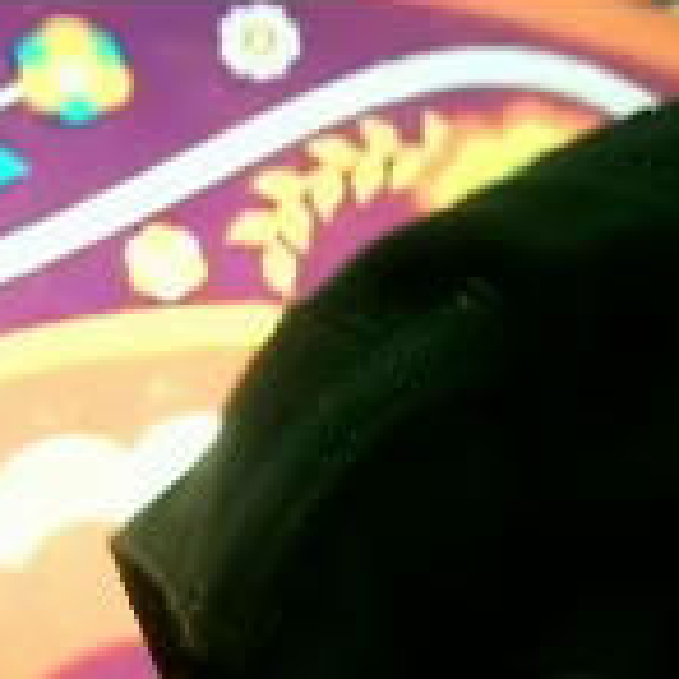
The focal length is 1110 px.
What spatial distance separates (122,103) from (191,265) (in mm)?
52

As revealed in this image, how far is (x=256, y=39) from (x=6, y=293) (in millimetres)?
105

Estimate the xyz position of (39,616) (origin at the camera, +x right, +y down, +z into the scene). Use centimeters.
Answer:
(-8.5, 7.8, 30.8)

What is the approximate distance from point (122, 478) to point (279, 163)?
0.10m

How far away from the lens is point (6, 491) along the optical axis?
1.022ft

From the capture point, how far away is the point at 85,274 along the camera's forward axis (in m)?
0.32

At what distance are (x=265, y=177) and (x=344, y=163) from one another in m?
0.02

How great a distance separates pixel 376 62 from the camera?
1.100 feet

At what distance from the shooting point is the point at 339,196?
329 millimetres

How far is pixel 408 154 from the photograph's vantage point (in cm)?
33.2

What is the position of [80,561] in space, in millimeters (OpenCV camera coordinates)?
(-73, 63, 310)

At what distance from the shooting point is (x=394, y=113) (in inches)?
13.13

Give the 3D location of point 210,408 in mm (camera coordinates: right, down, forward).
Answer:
(-37, 20, 318)

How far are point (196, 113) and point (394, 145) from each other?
0.06 metres

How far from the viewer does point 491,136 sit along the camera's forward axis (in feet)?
1.10

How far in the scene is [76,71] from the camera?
0.33m

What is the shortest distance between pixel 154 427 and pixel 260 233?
2.53 inches

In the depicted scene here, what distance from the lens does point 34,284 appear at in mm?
320
